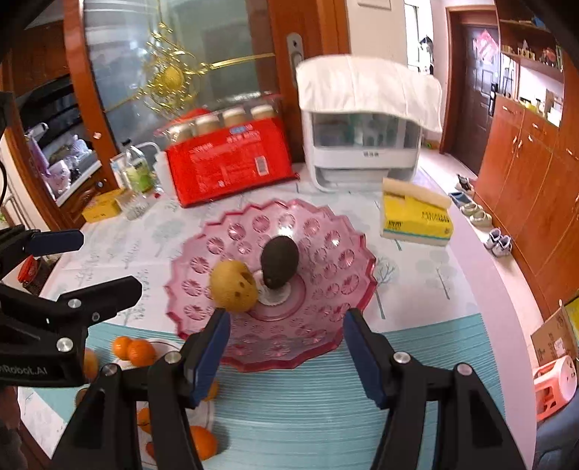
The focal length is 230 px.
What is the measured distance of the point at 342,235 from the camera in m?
0.329

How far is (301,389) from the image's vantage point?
0.735 ft

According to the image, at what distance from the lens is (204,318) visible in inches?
10.48

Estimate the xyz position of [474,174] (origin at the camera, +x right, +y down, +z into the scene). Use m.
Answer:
(2.248, -0.789, 2.044)

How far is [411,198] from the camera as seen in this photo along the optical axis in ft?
1.195

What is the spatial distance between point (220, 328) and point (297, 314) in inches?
8.52

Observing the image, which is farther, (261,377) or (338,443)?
(261,377)

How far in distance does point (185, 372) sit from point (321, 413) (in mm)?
218

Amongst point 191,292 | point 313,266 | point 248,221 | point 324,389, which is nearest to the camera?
point 324,389

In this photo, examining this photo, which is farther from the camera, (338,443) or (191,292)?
(191,292)

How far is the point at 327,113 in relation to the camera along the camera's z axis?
390 millimetres

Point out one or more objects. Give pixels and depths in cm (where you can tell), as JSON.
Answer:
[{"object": "pink glass fruit bowl", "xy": [323, 256]}, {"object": "dark avocado", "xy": [279, 262], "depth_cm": 31.5}, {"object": "yellow pear", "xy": [234, 286], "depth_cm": 26.9}, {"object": "white plate", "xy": [162, 346], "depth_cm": 27.2}]

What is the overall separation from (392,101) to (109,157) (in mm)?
900

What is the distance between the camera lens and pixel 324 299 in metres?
0.297

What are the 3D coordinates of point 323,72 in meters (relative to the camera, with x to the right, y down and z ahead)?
(0.062, -0.298, 0.337)

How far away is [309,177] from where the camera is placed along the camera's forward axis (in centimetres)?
57.5

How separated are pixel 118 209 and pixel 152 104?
13.83 inches

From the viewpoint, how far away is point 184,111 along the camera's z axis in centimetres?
56.1
